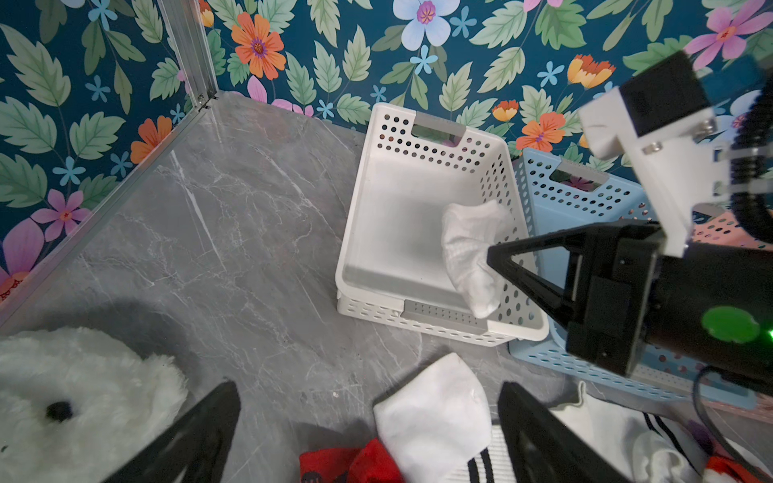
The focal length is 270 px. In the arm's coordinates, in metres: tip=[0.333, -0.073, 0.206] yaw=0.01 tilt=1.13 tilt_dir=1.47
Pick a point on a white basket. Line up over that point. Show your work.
White basket: at (417, 175)
Spot straight below the gripper: (327, 435)
Error right in the image ≈ 0.113 m
Error up in the image ≈ 0.338 m
Image right, in the arm's axes = (cos(yaw), sin(yaw)) = (cos(0.01), sin(0.01)) = (1.000, 0.010)
Image up, in the arm's axes = (-sin(yaw), cos(yaw)) = (-0.010, 1.000)
Move = error right × image right + error up × image up = 0.113 × (1.000, 0.010) + 0.338 × (-0.010, 1.000) = (0.110, 0.339) m
Goal = tip + move = (0.333, -0.073) + (0.110, 0.339) = (0.443, 0.266) m
Distance to move = √(0.110² + 0.339²) = 0.356 m
Lined up to begin with (within 0.02 m)? 0.356 ≥ 0.02, so no
